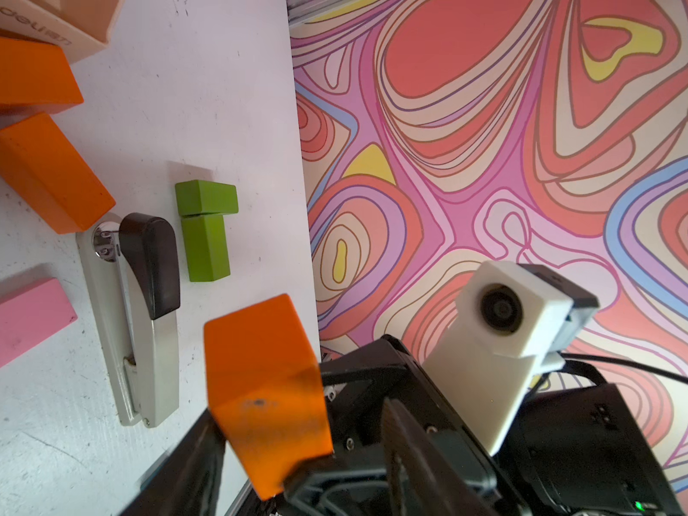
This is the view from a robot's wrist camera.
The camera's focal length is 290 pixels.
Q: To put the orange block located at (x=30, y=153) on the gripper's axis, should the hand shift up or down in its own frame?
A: Up.
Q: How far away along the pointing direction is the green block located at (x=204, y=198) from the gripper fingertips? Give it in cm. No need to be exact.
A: About 21 cm.
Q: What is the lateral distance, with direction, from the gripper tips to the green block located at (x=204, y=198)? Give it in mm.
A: 93 mm to the left.
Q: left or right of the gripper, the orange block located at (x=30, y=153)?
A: Left.
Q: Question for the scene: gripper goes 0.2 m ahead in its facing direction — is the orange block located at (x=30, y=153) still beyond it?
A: No.
